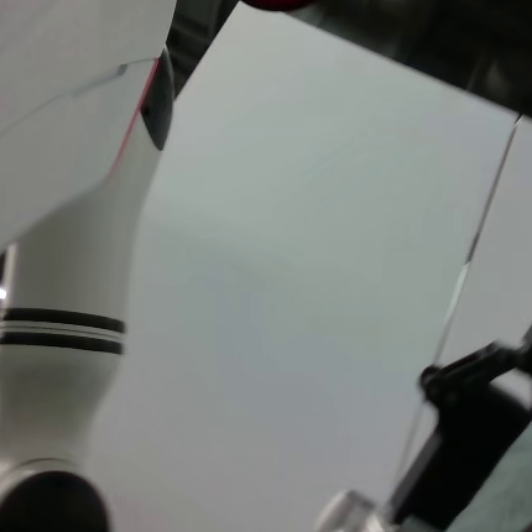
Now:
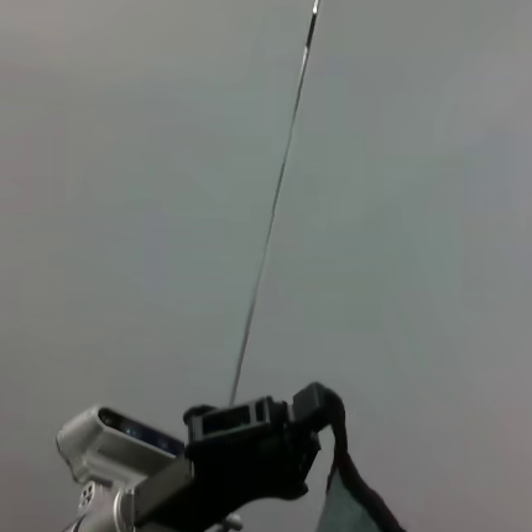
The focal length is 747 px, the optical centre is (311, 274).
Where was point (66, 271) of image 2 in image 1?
[203, 442]
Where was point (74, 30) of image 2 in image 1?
[253, 221]
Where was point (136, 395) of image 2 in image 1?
out of view
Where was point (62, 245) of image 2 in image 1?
[204, 415]
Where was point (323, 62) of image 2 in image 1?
[481, 276]
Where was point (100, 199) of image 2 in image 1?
[249, 375]
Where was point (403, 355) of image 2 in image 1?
out of view
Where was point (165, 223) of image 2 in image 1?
[308, 408]
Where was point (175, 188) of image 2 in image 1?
[322, 375]
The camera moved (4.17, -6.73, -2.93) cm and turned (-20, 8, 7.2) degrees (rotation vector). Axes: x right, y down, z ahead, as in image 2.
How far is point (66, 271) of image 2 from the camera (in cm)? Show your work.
Same point in image 1: (203, 442)
Lens distortion: small
Corrected for the turn = (203, 442) rotated by (20, -8, -7.2) degrees = (102, 198)
Parallax in y = 198 - 271 = -73 px
Pixels from centre = 198 - 274 = -76 px
Depth = (focal length * move down - pixels from centre * move ahead) / parallax = (747 * (-6.73) - (-76) * (-2.93)) / (-73) = (-5027.31 - 222.68) / (-73) = -5249.99 / (-73) = 71.9 cm
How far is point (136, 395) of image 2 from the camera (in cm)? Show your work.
Same point in image 1: out of view, so can't triangulate
Estimated depth: about 72.1 cm
